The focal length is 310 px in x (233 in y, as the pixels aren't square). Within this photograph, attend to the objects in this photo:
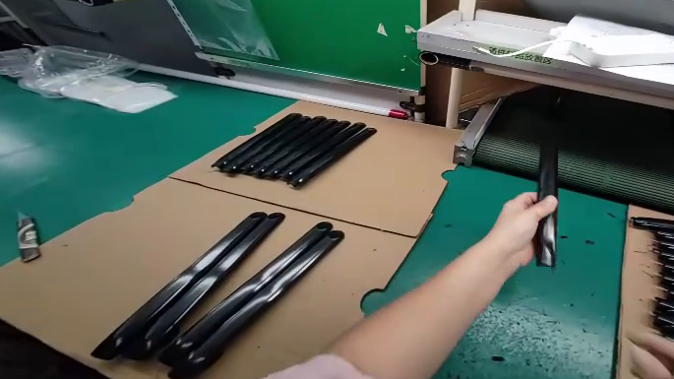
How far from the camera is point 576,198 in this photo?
516 millimetres

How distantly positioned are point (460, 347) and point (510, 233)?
219 mm

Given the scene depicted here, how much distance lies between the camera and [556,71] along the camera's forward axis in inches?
12.11

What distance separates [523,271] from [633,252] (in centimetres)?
20.4

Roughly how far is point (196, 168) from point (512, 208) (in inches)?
24.82

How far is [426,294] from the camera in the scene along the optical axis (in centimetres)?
34.4

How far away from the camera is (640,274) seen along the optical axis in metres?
0.412

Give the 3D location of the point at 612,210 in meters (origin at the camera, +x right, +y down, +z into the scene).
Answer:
(0.501, 0.075, 0.481)

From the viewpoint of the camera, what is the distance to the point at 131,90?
104.5 cm

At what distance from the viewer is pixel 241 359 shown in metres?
0.514

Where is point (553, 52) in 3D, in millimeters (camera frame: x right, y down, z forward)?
(253, -220, 293)

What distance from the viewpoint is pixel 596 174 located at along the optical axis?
0.469 m

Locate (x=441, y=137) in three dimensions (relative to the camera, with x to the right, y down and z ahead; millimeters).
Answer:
(231, -153, 700)

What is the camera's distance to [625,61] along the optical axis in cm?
24.4

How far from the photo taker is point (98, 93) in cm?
106.2
